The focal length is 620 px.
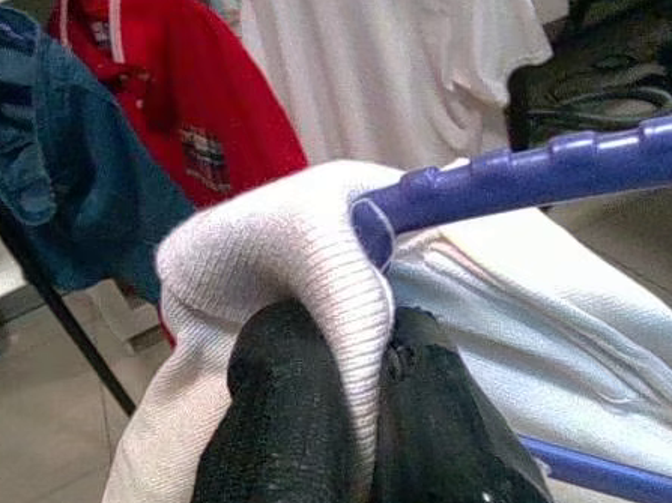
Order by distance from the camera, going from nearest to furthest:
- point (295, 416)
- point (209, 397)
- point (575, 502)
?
point (295, 416), point (209, 397), point (575, 502)

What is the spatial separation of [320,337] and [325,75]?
2.806ft

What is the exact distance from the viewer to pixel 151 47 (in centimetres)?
67.4

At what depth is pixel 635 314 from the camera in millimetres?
119

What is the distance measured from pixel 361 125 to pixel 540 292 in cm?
81.8

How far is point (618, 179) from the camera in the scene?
0.078 meters

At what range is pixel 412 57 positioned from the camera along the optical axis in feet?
2.710

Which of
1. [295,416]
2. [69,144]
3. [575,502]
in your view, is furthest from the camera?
[69,144]

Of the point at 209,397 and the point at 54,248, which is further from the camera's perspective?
the point at 54,248

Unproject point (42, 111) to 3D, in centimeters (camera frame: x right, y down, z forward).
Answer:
(-31.4, -15.0, 64.1)

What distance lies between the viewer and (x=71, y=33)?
0.716 meters

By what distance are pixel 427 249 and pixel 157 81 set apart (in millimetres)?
674

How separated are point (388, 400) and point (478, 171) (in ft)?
0.104

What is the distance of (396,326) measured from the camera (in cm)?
7.6

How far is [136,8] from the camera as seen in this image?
65.9 cm

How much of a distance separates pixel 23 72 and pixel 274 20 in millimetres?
354

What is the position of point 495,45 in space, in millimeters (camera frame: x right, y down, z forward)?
(195, -252, 777)

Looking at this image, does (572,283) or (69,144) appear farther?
(69,144)

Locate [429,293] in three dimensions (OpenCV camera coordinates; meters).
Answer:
(0.016, 0.007, 0.108)

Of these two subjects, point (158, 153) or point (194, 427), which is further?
point (158, 153)

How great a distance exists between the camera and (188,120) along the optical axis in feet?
2.480

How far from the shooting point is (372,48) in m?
0.841

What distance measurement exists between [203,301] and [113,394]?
0.941 m
